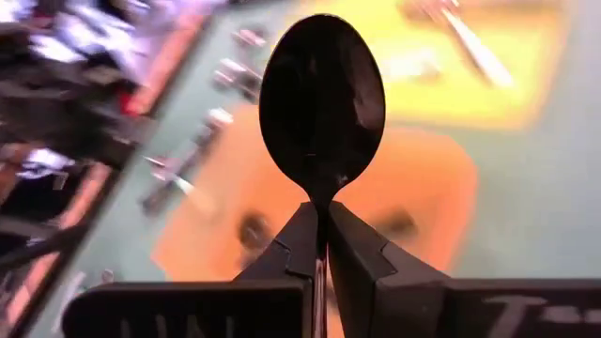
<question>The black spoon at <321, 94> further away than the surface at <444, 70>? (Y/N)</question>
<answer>N</answer>
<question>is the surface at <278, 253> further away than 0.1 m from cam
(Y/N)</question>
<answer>N</answer>
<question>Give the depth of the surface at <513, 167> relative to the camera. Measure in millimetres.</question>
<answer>Close to 243 mm.</answer>
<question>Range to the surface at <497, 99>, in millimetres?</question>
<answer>The camera is 270 mm from the surface at <497, 99>.</answer>
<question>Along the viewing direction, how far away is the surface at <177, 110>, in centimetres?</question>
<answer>Depth: 61.3 cm.</answer>
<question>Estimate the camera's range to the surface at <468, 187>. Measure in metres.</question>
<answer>0.253 m from the camera.</answer>
